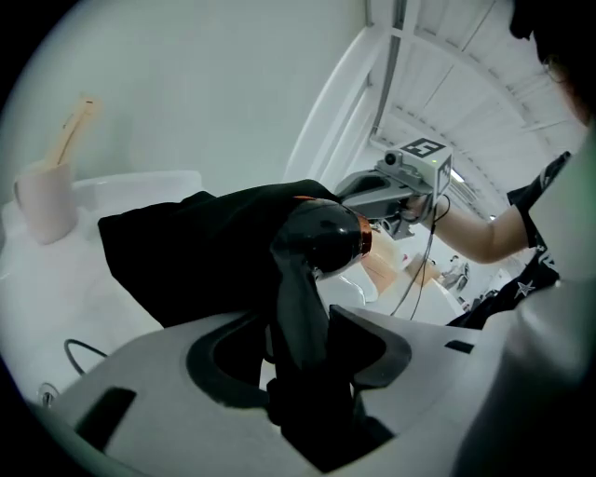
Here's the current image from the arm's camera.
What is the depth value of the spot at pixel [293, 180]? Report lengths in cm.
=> ~102.4 cm
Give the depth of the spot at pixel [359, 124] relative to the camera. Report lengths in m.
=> ~1.521 m
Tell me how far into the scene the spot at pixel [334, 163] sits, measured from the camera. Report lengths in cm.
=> ~178.3 cm
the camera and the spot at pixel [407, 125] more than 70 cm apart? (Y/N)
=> Y
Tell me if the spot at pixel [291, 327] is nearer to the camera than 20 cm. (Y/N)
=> Y
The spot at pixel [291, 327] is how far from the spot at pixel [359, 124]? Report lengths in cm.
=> ~231.5 cm
